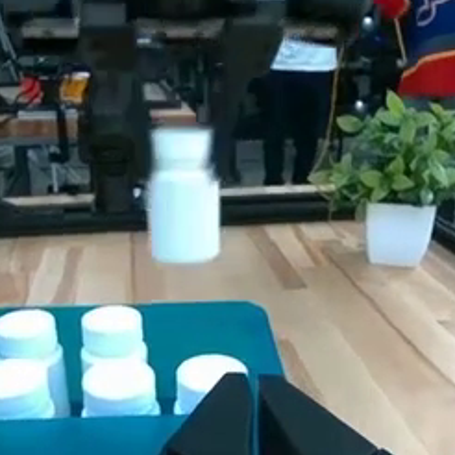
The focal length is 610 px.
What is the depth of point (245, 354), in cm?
39.8
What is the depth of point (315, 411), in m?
0.088
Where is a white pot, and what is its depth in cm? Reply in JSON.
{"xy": [398, 222], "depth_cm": 59.8}
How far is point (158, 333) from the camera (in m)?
0.394
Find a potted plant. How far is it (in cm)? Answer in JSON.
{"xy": [409, 167], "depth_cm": 57.2}
